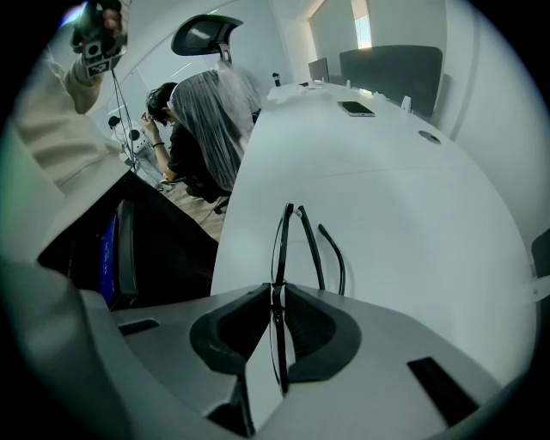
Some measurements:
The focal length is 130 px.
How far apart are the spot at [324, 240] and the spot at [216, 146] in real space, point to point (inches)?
24.3 inches

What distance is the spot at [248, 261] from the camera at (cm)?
14.1 centimeters

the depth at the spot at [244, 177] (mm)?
230 millimeters

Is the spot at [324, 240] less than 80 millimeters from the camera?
nope

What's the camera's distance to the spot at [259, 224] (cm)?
16.5 centimeters

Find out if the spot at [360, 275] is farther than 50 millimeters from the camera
yep

